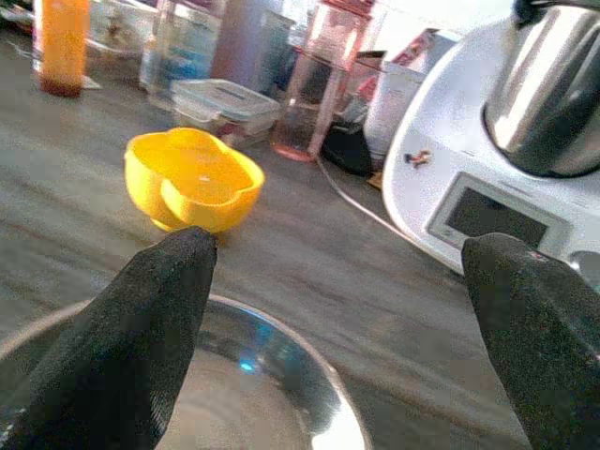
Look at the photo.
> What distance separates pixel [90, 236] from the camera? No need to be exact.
roughly 26 cm
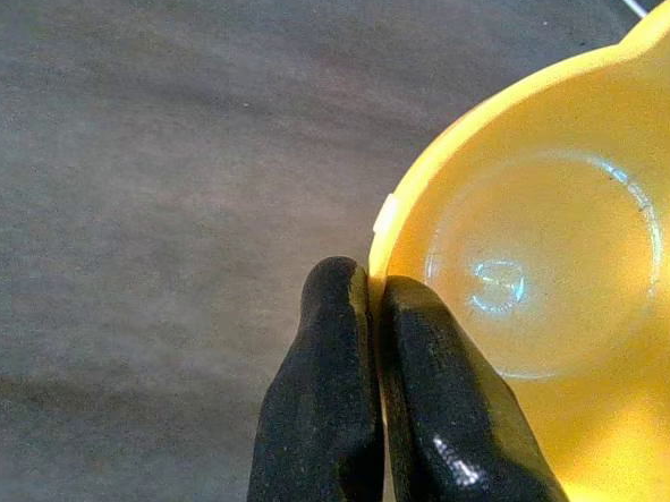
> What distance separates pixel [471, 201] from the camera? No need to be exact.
roughly 12 cm
